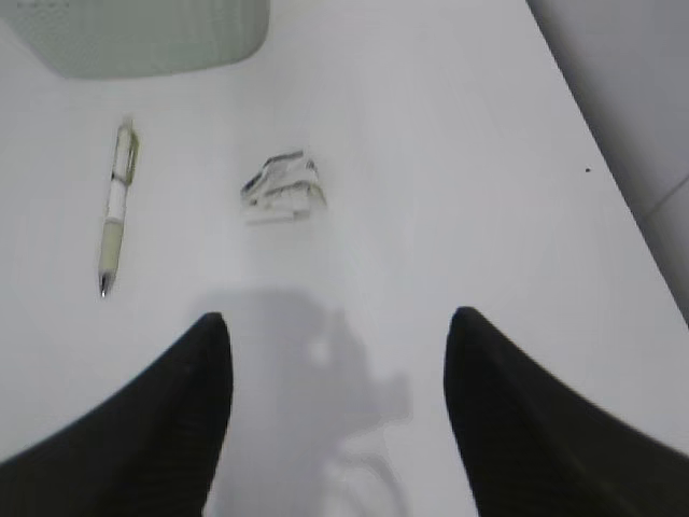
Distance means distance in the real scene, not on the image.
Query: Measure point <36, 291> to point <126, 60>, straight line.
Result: 18.8 centimeters
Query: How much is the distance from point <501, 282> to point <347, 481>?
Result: 16.1 centimeters
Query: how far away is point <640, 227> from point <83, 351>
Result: 40.7 centimeters
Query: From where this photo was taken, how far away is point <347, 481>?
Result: 30.2 centimeters
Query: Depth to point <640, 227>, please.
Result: 41.2 centimeters
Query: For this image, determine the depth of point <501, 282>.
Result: 35.8 centimeters
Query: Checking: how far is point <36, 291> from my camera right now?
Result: 35.1 centimeters
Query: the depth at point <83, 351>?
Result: 33.3 centimeters
